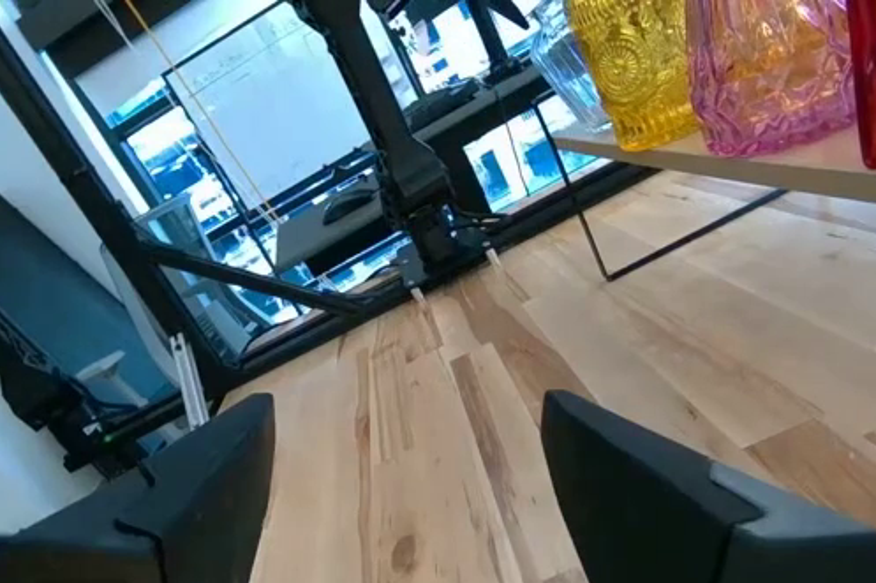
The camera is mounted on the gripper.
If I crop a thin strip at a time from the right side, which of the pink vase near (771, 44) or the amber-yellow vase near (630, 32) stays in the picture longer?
the amber-yellow vase

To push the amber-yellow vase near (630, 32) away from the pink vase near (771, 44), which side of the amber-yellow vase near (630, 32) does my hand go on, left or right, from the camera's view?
right

